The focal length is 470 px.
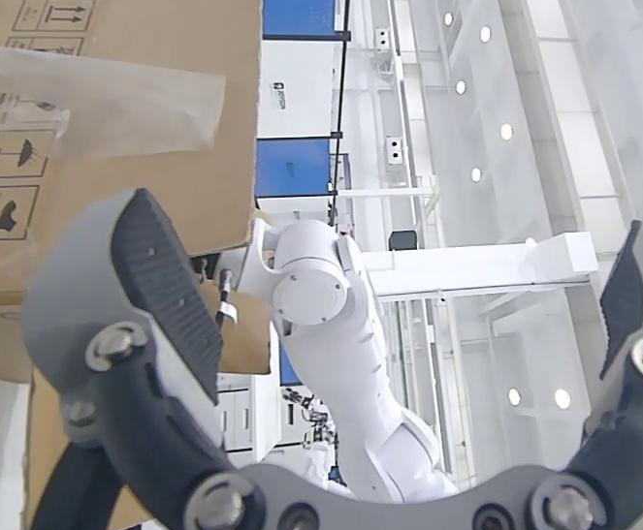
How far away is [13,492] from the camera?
0.511m

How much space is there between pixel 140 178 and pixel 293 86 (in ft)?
12.601

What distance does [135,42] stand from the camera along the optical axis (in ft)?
0.987

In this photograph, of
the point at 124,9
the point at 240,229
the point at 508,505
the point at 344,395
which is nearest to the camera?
the point at 508,505

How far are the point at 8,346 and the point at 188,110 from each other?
0.762 ft

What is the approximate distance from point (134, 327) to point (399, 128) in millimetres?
6824

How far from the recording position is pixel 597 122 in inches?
164.43

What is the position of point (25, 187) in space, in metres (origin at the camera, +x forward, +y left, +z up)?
(0.278, 0.165, 0.044)

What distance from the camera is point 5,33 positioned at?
1.023 ft

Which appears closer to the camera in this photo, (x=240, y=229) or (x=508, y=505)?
(x=508, y=505)

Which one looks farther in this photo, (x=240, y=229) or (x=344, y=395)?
(x=344, y=395)

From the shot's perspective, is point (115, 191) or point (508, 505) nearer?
point (508, 505)

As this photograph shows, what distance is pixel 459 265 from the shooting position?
14.559 feet

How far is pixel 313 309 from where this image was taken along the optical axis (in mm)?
485

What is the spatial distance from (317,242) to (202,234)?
263 mm

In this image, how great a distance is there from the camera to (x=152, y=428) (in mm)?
76

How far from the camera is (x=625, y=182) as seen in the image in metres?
4.062

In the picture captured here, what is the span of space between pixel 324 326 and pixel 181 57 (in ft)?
0.994

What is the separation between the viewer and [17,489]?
522 mm

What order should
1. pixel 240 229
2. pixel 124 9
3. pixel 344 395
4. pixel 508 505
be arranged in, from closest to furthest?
pixel 508 505 < pixel 240 229 < pixel 124 9 < pixel 344 395

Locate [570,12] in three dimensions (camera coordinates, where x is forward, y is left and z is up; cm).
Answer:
(431.4, -265.1, 270.9)

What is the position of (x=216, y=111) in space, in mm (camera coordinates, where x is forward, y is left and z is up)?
(258, 58, 85)

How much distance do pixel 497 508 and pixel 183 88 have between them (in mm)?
256
